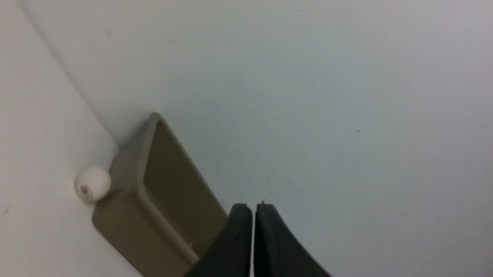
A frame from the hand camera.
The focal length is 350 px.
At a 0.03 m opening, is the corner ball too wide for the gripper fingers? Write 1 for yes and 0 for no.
1

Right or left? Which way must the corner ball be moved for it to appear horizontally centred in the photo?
right

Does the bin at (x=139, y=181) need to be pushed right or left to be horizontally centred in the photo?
right

